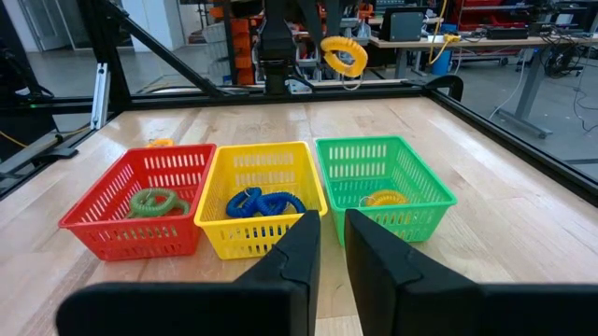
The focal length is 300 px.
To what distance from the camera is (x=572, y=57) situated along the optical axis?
136.87 inches

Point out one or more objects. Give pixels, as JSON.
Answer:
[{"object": "green square mesh basket", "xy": [383, 182]}, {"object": "red square mesh basket", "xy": [140, 173]}, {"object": "yellow square mesh basket", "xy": [257, 168]}]

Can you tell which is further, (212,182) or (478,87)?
(478,87)

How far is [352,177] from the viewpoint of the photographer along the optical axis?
39.3cm

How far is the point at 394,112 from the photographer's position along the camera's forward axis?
630 millimetres

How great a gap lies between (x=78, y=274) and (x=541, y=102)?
13.393 ft

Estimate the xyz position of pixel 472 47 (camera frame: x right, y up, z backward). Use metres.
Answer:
(1.192, 0.866, -2.103)

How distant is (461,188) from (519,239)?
0.095m

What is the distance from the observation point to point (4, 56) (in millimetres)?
603

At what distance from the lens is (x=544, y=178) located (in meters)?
0.391

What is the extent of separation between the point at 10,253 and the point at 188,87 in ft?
1.857

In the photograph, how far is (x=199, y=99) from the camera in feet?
2.257

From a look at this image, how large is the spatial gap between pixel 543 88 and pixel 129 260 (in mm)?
4656

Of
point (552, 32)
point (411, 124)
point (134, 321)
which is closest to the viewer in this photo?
point (134, 321)

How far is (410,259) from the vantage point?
0.067 m

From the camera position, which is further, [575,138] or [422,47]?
[575,138]

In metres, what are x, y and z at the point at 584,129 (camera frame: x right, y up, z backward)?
(2.391, 0.352, -2.543)

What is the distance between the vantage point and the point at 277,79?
0.687 m
